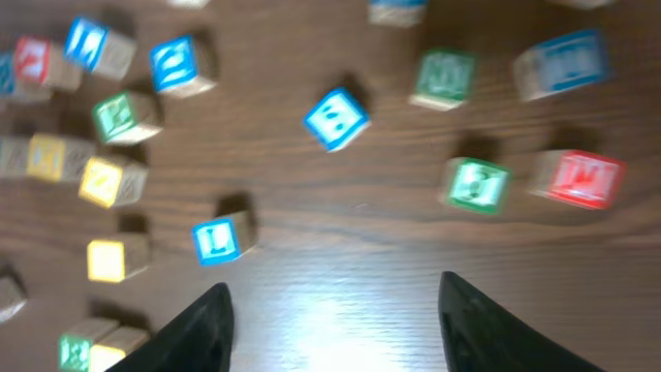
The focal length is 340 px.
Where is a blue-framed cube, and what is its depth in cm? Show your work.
Position in the image: (563, 65)
Edges: (553, 40), (567, 90)
Apparent span = √((567 − 553)² + (90 − 40)²) = 52 px
True span ≈ 3.0 cm
Depth = focal length × true span ÷ apparent span = 340 × 3.0 ÷ 52 = 19.6 cm
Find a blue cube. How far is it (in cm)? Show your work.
Position in the image: (336, 120)
Edges: (317, 137), (357, 102)
Apparent span = √((357 − 317)² + (137 − 102)²) = 53 px
True span ≈ 3.5 cm
Depth = focal length × true span ÷ apparent span = 340 × 3.5 ÷ 53 = 22.5 cm
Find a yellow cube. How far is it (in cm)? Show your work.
Position in the image: (118, 254)
Edges: (118, 235), (118, 282)
Apparent span = 282 − 235 = 47 px
True span ≈ 3.7 cm
Depth = focal length × true span ÷ apparent span = 340 × 3.7 ÷ 47 = 26.8 cm
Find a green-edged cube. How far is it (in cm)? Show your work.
Position in the image: (441, 93)
Edges: (419, 73), (470, 86)
Apparent span = √((470 − 419)² + (86 − 73)²) = 53 px
True span ≈ 3.1 cm
Depth = focal length × true span ÷ apparent span = 340 × 3.1 ÷ 53 = 19.9 cm
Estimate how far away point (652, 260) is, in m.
0.223
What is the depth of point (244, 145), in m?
0.264
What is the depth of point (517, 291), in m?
0.239
